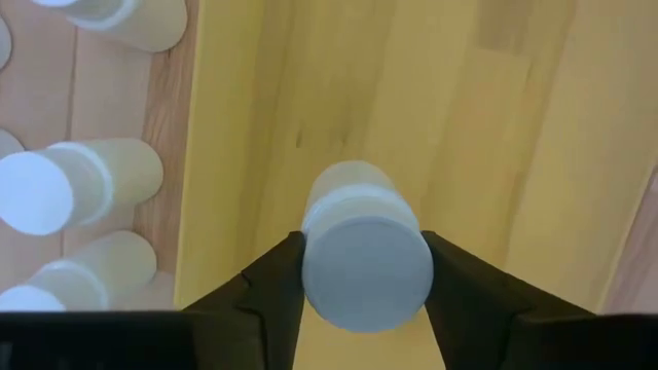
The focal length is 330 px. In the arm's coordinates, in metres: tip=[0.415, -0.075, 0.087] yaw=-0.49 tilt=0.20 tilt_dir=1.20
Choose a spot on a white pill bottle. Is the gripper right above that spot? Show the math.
White pill bottle: pixel (362, 261)
Spot straight below the gripper: (362, 243)
Error right in the image ≈ -0.001 m
Error up in the image ≈ 0.002 m
Image right, in the arm's axes = (cos(yaw), sin(yaw)) = (cos(-0.49), sin(-0.49)) = (0.882, -0.471)
Image up, in the arm's axes = (-sin(yaw), cos(yaw)) = (0.471, 0.882)
Move = error right * image right + error up * image up = -0.001 * (0.882, -0.471) + 0.002 * (0.471, 0.882) = (0.000, 0.002) m
New position = tip + move = (0.415, -0.075) + (0.000, 0.002) = (0.415, -0.073) m
Distance to move = sqrt(0.000^2 + 0.002^2) = 0.002 m
Lined up (within 0.02 m)? 0.002 < 0.02, so yes
